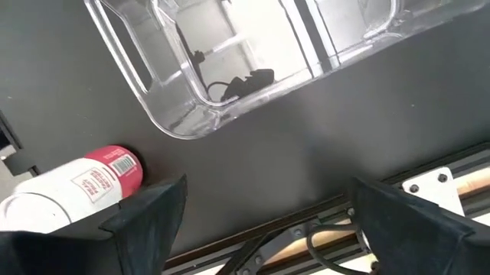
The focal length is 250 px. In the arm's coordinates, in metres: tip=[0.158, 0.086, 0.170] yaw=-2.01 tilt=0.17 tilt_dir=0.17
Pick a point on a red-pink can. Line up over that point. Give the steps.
Red-pink can: at (84, 187)
Where the gripper would land: (271, 121)
Offset right in the image: about -0.156 m
Offset up in the image: about -0.045 m
Image right, in the arm's axes = (cos(yaw), sin(yaw)) = (cos(-2.01), sin(-2.01)) = (-0.425, -0.905)
Image up, in the arm's axes = (-sin(yaw), cos(yaw)) = (0.905, -0.425)
Move = offset right * image right + offset up * image up = -0.156 * (-0.425, -0.905) + (-0.045) * (0.905, -0.425) = (0.026, 0.160) m
New position = tip + move = (0.158, 0.086) + (0.026, 0.160) = (0.184, 0.246) m
Distance to move = sqrt(0.026^2 + 0.160^2) = 0.162 m
Lined up before moving (within 0.02 m)? 0.162 >= 0.02, so no
